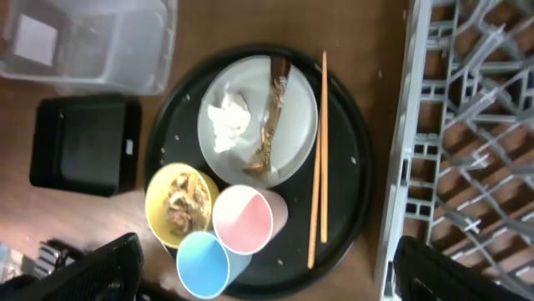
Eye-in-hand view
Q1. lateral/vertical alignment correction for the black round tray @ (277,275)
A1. Right: 0.6 inches and down: 9.4 inches.

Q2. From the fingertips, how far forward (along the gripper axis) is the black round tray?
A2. 7.6 inches.

